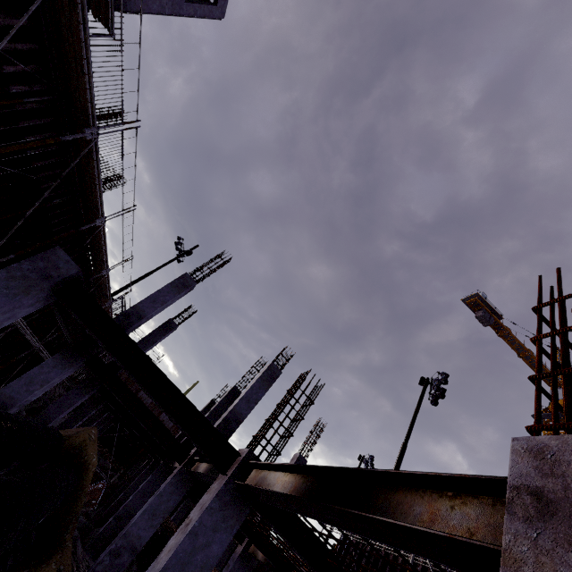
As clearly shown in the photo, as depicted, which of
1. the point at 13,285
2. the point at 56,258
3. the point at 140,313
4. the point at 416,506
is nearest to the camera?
the point at 416,506

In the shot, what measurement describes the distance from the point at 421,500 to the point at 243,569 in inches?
575

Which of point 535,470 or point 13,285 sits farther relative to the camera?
point 13,285

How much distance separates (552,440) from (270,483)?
3663 mm

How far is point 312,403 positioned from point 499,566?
15.5 feet

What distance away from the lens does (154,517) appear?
25.6 ft

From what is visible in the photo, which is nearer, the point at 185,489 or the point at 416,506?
the point at 416,506

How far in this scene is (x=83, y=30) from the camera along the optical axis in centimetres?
640

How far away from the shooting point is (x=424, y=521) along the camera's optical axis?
1.94 metres

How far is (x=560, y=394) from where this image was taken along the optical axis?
1987 inches

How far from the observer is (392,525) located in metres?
1.95

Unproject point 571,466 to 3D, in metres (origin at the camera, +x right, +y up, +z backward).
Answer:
(1.32, -0.83, -1.32)

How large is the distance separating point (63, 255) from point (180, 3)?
1590 centimetres

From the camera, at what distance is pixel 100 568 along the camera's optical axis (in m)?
6.96

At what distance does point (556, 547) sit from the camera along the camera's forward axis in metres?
1.15

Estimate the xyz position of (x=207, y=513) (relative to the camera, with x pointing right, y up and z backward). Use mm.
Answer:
(-1196, -3479, -4375)

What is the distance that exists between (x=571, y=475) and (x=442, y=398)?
940 inches

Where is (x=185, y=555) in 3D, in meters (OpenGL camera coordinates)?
(-1.42, -3.81, -4.05)

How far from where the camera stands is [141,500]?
11.6 metres

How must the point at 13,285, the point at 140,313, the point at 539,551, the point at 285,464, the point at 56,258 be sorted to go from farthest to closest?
the point at 140,313 > the point at 56,258 > the point at 13,285 > the point at 285,464 > the point at 539,551

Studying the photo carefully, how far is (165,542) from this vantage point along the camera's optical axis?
39.1 ft

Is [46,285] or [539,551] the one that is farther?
[46,285]

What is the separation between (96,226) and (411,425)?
21095mm
